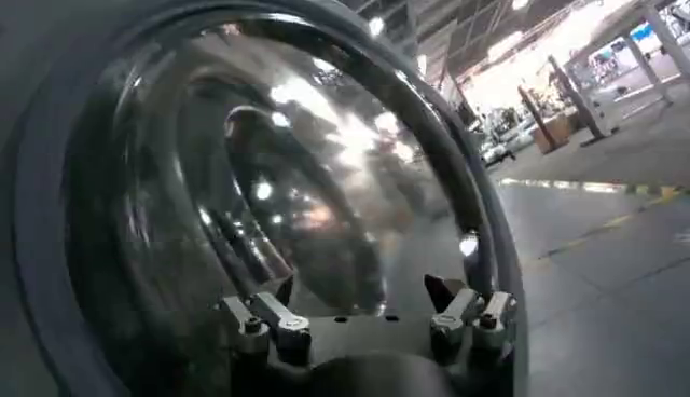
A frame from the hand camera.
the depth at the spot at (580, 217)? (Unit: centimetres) About 172.6 centimetres.
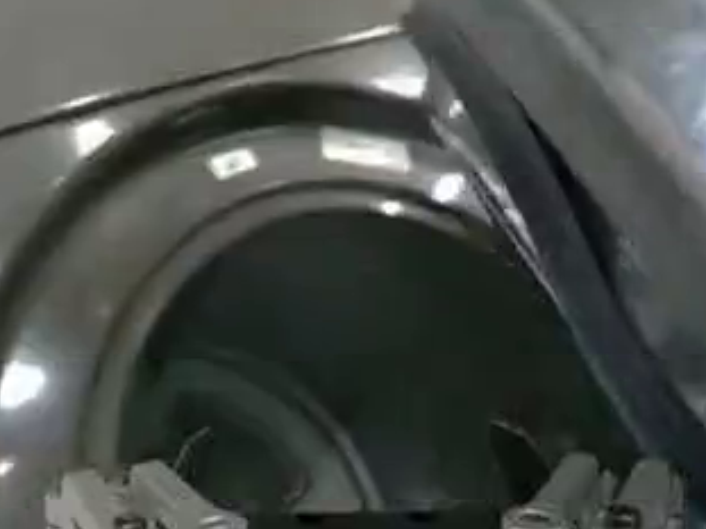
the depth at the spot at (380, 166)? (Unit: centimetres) About 56.3 centimetres.
